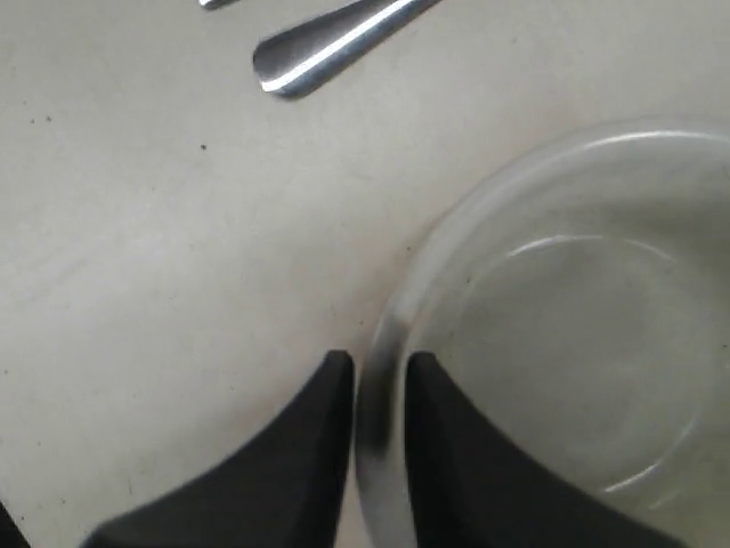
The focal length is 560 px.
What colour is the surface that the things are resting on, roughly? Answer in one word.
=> White
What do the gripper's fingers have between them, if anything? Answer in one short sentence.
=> The rim of a pale bowl is between the gripper's fingers.
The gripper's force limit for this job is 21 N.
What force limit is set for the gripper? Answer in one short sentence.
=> The gripper's force limit is 21 N.
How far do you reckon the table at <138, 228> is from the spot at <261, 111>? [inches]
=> 2.0 inches
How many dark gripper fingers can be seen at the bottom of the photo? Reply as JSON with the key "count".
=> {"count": 2}
